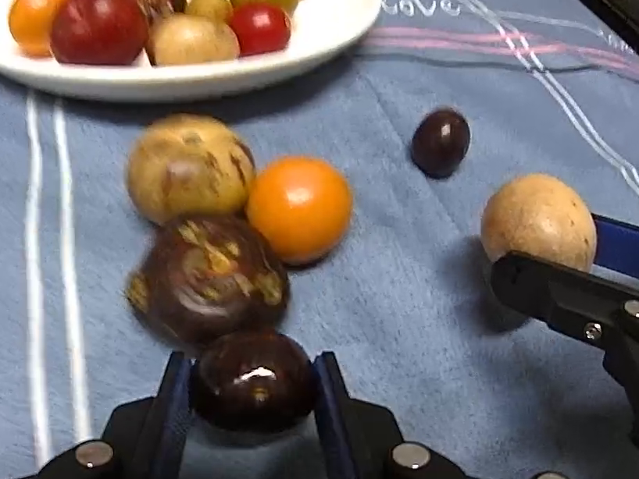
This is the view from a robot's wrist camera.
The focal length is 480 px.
Q: Looking at the picture, what's the actual width of the speckled yellow fruit?
Options: 5.3 inches | 1.7 inches | 3.0 inches
A: 1.7 inches
Q: Which has the larger depth value, the speckled yellow fruit or the small dark plum?
Options: the small dark plum | the speckled yellow fruit
A: the speckled yellow fruit
Q: I'd like to know the distance between the dark mangosteen located at (207, 282) and the small dark plum located at (255, 380).
Options: 0.7 inches | 1.5 inches
A: 1.5 inches
